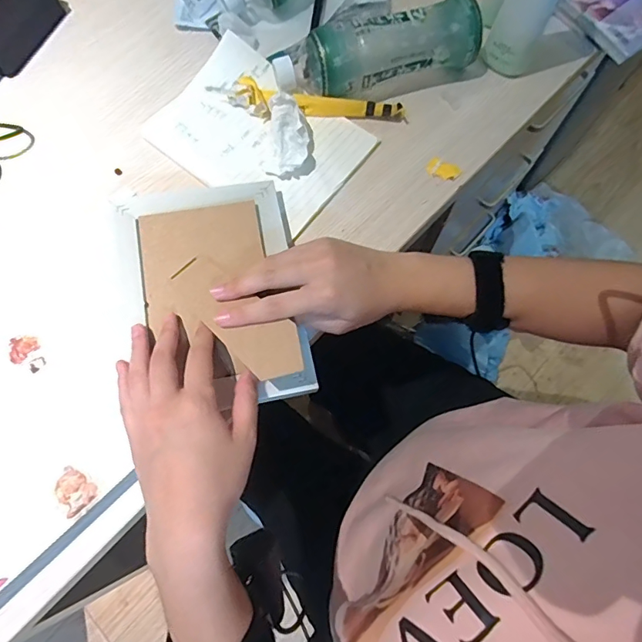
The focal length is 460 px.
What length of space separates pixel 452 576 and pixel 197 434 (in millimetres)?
167

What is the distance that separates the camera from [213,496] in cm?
28.7

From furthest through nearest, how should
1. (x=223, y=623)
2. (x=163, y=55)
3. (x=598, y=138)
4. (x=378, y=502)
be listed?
(x=598, y=138) → (x=163, y=55) → (x=378, y=502) → (x=223, y=623)

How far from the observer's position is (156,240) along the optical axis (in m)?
0.388

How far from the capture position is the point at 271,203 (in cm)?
41.5

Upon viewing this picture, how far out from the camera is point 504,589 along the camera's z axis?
0.210 meters

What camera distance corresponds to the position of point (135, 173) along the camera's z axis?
0.457 meters

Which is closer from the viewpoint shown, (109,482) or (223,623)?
(223,623)

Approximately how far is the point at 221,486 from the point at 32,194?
36.1 centimetres

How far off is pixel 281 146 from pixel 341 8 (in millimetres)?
198

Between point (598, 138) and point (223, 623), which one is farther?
point (598, 138)

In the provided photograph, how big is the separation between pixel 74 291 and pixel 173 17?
0.352 m

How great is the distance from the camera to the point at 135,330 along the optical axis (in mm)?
356

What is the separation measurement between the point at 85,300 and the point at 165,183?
13.9 centimetres

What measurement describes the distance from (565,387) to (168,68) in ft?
3.626

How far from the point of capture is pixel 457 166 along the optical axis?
17.86 inches

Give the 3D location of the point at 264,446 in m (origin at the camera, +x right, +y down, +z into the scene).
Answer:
(-0.075, 0.166, 0.612)

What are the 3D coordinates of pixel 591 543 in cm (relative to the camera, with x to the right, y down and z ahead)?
(12.0, 9.9, 20.8)

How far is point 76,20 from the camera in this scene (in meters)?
0.527

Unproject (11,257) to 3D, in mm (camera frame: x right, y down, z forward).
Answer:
(-291, -60, 428)

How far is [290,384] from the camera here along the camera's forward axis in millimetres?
364

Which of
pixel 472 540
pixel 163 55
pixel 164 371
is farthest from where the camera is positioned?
pixel 163 55

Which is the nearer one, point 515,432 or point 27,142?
point 515,432
